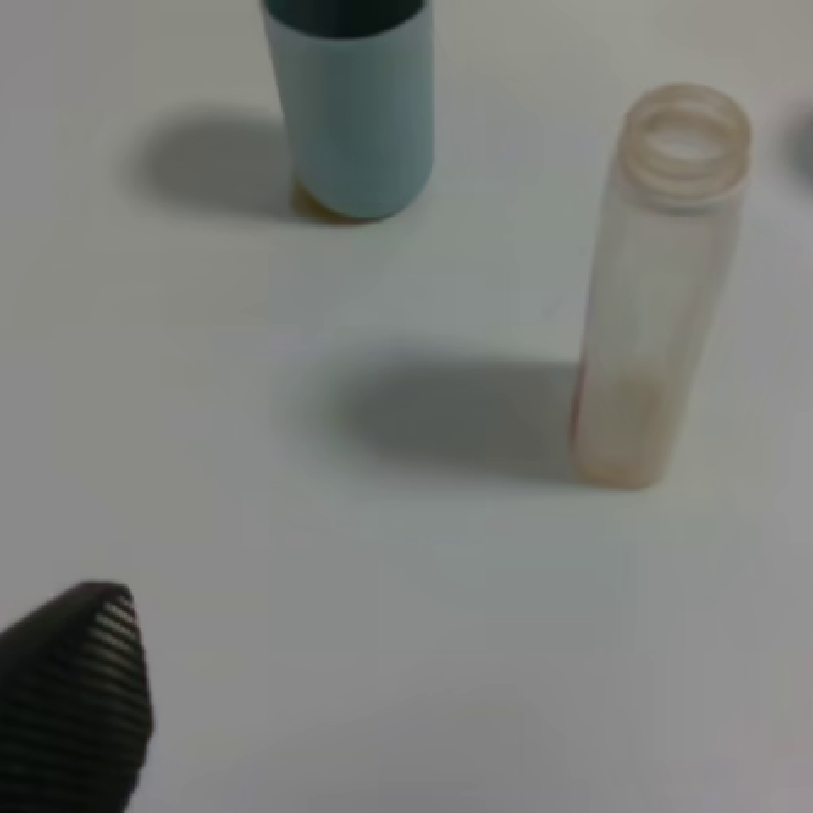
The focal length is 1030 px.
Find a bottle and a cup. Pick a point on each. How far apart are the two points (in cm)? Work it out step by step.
Bottle: at (695, 117), depth ≈ 26.8 cm
Cup: at (353, 60), depth ≈ 38.4 cm
Gap across the image ≈ 11.6 cm
Depth gap = 38.4 - 26.8 = 11.6 cm
Total distance = √(gap across the image² + depth gap²) = √(11.6² + 11.6²) = 16.4 cm
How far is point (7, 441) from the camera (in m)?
0.390
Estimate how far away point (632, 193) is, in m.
0.272
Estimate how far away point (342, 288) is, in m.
0.440
